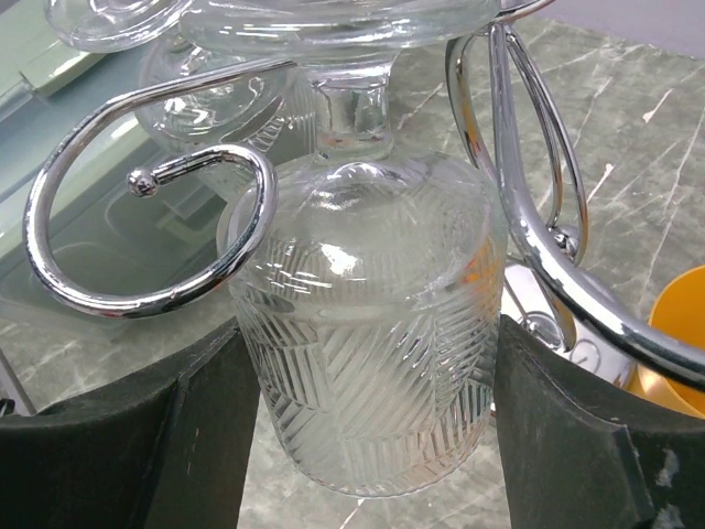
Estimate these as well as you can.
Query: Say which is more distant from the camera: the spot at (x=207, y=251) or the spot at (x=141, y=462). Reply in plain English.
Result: That would be the spot at (x=207, y=251).
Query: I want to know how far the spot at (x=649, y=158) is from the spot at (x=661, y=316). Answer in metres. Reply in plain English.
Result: Just about 0.274 meters.
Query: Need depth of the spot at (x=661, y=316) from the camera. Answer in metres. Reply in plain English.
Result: 0.215 meters or so.
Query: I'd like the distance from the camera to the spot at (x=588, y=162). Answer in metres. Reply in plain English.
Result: About 0.441 meters from the camera.
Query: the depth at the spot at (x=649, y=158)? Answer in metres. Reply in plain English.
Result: Depth: 0.421 meters.
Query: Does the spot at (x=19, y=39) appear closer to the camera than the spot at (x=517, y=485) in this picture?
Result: no
